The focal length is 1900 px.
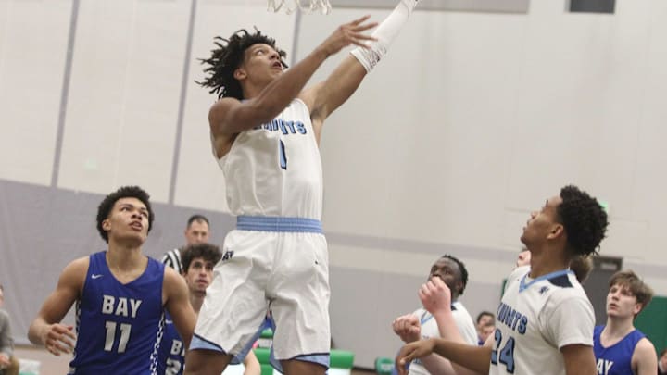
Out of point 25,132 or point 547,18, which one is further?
point 547,18

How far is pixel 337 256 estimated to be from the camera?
105ft

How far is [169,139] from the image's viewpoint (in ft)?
89.4

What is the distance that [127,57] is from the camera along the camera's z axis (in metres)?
26.0

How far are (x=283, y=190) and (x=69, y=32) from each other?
17.4 metres

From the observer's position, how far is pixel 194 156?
2783cm

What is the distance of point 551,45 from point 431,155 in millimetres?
2776

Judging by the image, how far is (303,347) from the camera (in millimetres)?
7781

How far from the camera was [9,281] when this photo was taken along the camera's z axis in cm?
2416

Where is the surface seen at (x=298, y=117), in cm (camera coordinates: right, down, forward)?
(-15, -31, 841)

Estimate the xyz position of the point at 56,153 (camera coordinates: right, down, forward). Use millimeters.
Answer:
(-3621, -449, 24940)

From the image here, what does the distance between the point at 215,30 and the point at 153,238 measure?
319cm

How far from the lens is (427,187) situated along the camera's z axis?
31.0 metres

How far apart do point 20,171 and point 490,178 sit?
28.6 feet

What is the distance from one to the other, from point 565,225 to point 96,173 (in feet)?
60.5

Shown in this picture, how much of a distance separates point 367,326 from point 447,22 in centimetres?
517

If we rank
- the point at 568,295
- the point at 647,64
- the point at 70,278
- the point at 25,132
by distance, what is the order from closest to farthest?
the point at 568,295
the point at 70,278
the point at 25,132
the point at 647,64

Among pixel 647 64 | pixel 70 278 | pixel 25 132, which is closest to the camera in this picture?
pixel 70 278

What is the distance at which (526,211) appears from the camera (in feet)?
97.5

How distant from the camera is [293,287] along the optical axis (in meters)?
7.86

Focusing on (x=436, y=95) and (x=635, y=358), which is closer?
(x=635, y=358)

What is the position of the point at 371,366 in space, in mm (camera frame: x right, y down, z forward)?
(613, 2920, 31110)
